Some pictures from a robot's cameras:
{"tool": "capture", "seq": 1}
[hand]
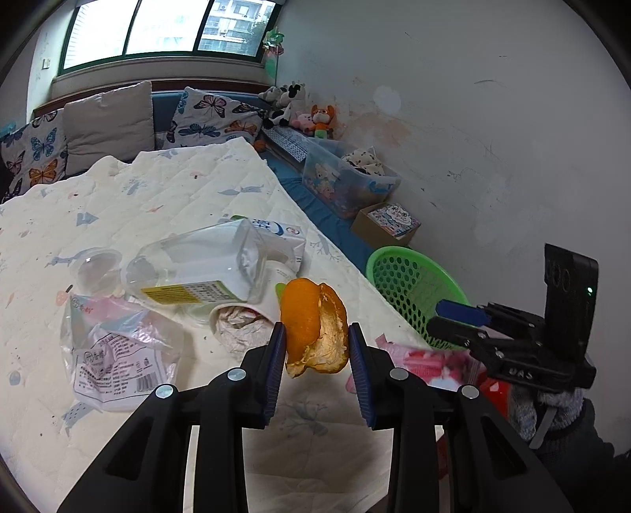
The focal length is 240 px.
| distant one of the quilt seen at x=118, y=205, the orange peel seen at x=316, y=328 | the quilt |
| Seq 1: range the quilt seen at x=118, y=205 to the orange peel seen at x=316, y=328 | 0.395 metres |
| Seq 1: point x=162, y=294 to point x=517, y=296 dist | 1.145 metres |
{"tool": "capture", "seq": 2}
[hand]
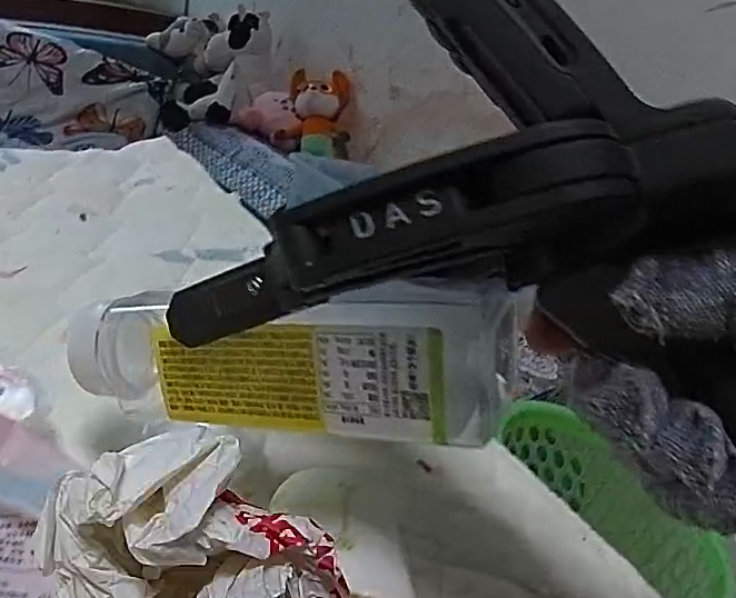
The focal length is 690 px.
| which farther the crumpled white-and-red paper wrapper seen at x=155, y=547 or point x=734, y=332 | point x=734, y=332 |
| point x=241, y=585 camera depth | 0.118 metres |
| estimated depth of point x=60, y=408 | 0.306 metres |
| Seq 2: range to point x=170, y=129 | 1.747 metres |
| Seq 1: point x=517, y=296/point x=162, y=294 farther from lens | point x=517, y=296 |
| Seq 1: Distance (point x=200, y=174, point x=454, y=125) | 1.009 metres |
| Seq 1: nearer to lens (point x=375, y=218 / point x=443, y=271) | point x=443, y=271 |
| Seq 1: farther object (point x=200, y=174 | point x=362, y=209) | point x=362, y=209 |
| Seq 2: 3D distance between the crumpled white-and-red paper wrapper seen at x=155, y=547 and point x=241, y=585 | 0.020 metres |
